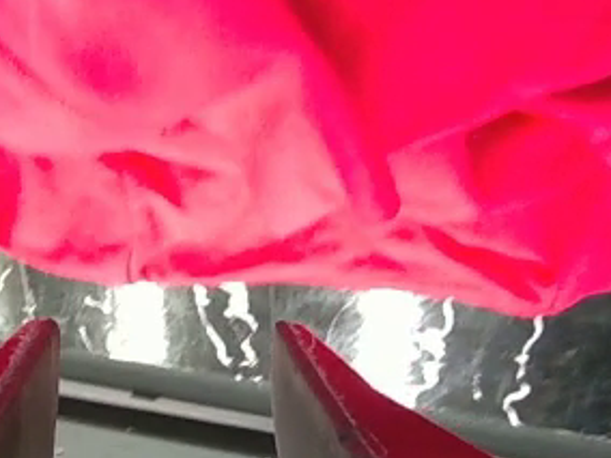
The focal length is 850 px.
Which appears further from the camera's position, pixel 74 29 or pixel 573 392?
pixel 573 392

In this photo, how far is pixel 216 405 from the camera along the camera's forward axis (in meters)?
0.326

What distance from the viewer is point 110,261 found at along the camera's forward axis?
266 millimetres

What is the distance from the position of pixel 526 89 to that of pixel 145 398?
0.204 m

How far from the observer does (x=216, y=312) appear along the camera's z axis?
0.293 metres

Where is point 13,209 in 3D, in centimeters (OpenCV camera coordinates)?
(-9.6, -0.6, 26.8)

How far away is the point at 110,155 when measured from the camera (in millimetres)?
245

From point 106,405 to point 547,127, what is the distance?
0.209m

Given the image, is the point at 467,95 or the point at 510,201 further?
the point at 510,201

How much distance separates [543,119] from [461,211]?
1.12 inches

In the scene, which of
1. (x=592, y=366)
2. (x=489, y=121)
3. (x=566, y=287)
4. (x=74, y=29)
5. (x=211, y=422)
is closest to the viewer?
(x=74, y=29)

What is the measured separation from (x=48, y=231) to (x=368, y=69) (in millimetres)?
129

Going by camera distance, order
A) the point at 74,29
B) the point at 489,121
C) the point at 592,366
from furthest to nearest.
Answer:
the point at 592,366, the point at 489,121, the point at 74,29

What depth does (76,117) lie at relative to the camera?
183 millimetres

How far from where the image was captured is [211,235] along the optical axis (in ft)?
0.851

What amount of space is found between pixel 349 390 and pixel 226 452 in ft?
0.788

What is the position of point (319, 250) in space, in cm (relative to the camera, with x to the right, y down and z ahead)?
(0.3, 0.6, 25.7)

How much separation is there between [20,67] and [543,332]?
0.593ft

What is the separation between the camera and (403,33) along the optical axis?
18.8cm

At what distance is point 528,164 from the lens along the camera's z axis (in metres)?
0.216

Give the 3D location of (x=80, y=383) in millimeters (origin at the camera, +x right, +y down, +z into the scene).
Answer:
(-90, 62, 329)

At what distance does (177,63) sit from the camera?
0.555 ft

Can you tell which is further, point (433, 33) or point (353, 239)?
point (353, 239)
